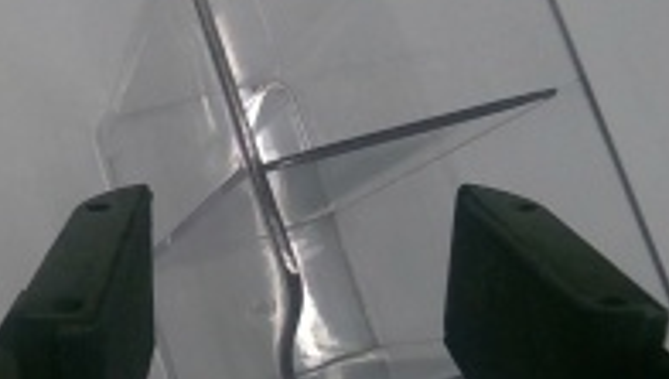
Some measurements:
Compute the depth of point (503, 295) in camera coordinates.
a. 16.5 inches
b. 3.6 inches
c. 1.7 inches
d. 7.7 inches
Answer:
b.
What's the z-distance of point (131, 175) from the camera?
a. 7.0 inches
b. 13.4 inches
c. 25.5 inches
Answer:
a.
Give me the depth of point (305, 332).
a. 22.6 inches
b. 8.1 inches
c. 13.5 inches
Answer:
b.
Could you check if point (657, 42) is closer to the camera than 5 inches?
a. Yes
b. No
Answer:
b.
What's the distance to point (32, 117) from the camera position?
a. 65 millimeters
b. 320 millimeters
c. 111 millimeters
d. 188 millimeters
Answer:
d.
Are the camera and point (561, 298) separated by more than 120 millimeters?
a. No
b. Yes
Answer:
a.
